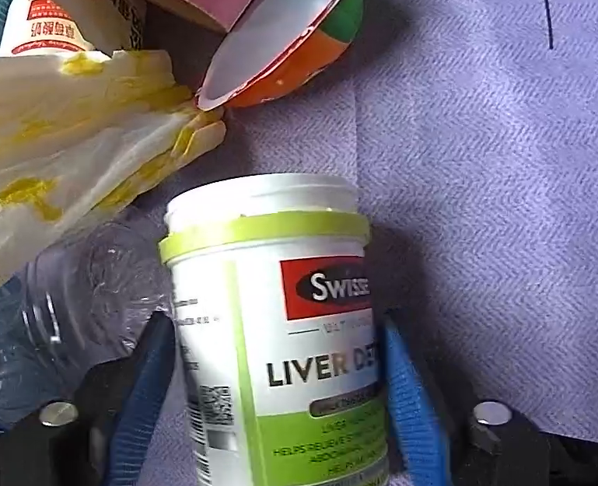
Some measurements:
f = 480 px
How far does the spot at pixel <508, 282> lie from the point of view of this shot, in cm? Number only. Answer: 13.0
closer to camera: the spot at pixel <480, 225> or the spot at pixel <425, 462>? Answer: spot at pixel <425, 462>
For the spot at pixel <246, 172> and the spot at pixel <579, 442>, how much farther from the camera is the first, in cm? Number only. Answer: 8.6
